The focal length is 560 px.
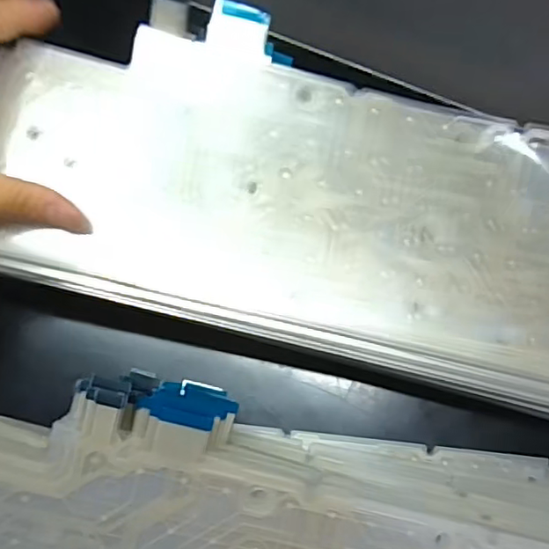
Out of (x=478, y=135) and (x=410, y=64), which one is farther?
(x=410, y=64)

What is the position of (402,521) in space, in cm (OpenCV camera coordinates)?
(5.8, 11.2, 23.5)

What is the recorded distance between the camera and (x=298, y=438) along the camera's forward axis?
1.037 feet

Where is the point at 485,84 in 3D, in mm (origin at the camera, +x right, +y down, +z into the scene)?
(205, -175, 584)

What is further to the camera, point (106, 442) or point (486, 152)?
point (486, 152)

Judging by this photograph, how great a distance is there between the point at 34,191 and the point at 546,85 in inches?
18.21

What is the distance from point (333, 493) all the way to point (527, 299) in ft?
0.483

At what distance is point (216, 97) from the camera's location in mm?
305

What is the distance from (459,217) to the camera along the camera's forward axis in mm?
302

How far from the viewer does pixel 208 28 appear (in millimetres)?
309

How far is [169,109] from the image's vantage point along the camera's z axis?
0.997 ft

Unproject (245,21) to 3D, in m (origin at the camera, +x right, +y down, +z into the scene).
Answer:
(-0.013, -0.117, 0.306)

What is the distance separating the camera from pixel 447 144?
0.309 metres

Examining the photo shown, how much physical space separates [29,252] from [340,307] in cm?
15.6

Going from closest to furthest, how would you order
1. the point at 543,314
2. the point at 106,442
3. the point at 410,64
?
the point at 106,442 < the point at 543,314 < the point at 410,64

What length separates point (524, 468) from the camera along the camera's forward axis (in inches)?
12.59

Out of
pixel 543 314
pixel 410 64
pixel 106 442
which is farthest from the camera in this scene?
pixel 410 64

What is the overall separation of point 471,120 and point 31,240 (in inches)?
9.07

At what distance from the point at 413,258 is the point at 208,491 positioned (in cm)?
15.5

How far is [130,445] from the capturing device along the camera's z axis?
0.765ft

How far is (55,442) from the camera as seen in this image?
0.237 m

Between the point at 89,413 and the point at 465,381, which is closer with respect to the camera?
the point at 89,413
